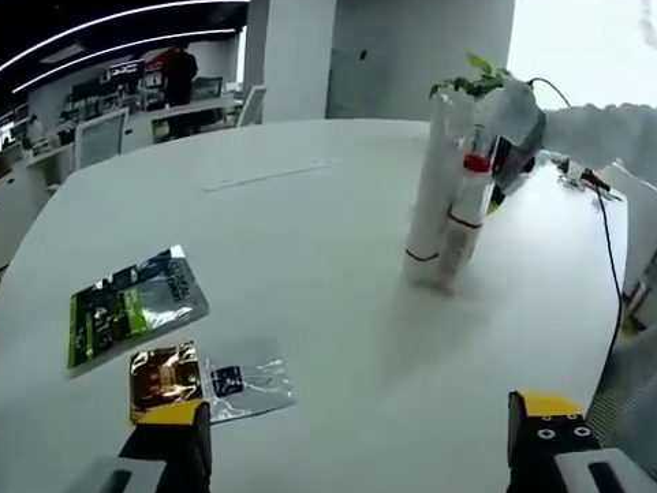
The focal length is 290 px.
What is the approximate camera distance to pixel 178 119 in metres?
2.662

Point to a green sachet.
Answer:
(135, 305)

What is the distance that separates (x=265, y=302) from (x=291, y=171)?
359 mm

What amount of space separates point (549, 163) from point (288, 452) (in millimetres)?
1528

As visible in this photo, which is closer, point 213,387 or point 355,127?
point 213,387

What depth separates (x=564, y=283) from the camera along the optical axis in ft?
0.966

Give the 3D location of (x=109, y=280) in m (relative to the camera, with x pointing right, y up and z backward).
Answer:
(-0.255, -0.033, -0.264)

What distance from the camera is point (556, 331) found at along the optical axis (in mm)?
225

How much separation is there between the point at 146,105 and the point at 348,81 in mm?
2516

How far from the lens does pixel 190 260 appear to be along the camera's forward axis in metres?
0.307

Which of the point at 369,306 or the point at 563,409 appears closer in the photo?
the point at 563,409

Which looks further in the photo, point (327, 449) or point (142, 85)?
point (142, 85)

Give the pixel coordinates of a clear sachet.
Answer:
[245, 387]

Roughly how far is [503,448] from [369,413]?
103mm

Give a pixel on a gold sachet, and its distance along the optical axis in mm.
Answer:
[165, 378], 180 mm

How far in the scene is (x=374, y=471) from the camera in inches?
5.33

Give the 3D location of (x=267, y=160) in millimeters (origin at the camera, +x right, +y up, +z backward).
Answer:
(-139, 192, -618)

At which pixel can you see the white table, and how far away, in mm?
[327,348], 218 mm

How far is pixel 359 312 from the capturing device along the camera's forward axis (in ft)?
0.828

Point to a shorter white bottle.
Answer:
(463, 219)

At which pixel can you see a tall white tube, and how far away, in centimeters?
(433, 191), 22.7 centimeters

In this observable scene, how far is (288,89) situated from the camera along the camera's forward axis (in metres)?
2.657

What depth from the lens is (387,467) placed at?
0.137 meters
